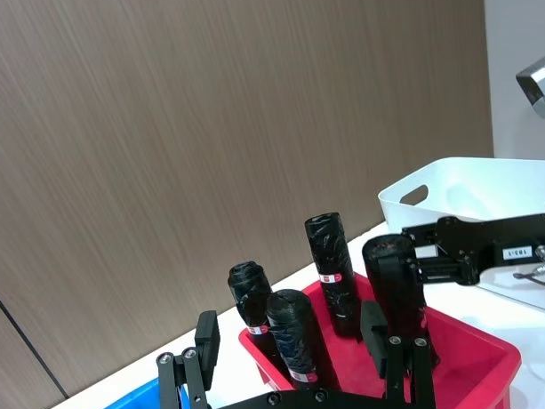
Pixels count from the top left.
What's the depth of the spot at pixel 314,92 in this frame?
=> 608 millimetres.
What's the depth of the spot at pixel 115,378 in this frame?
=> 535 millimetres.
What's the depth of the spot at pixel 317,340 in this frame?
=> 309 millimetres.
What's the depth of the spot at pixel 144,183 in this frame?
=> 514 millimetres.
